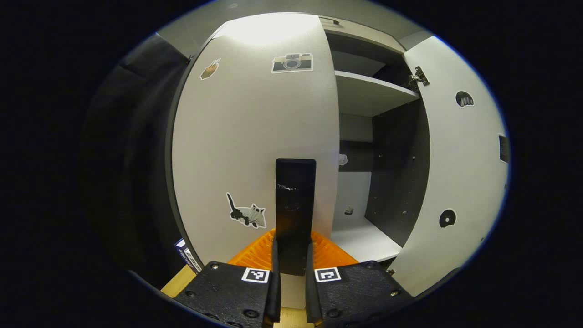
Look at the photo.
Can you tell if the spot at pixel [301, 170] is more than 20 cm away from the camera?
no
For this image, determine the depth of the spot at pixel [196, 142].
16.7 cm
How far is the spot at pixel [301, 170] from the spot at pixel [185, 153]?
17.7 cm
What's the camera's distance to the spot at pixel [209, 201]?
17.6 cm
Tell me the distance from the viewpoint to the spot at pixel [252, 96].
14.2 cm
